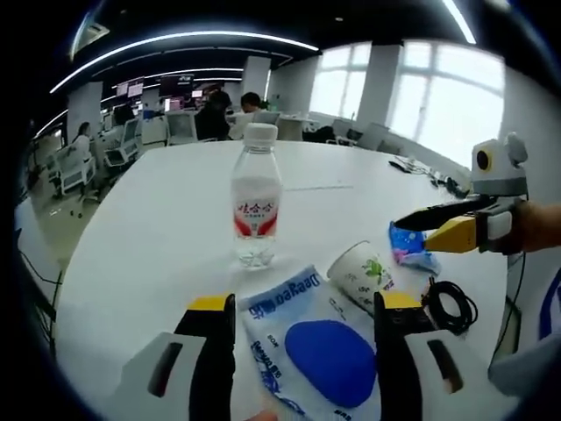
If you counted objects on each side of the photo's vertical midline, which side's count, right or left, would leave out the blue packet seen at (409, 253)?

left

Setting something down next to the blue-and-white wipes pack but not between the blue packet seen at (409, 253) and the blue-and-white wipes pack, which side of the blue-and-white wipes pack should it go, left or right?

left

After rotating the image 180 degrees, would the bottle seen at (256, 179) be shown lower than the blue-and-white wipes pack?

yes

If the paper cup and the bottle seen at (256, 179) traded places, would the bottle seen at (256, 179) then be on the left or right of the paper cup in the photo?

right

If a strip of tape covers one side edge of the picture far enough to hide the bottle seen at (256, 179) but not the paper cup, which edge is it on: left or right?

left

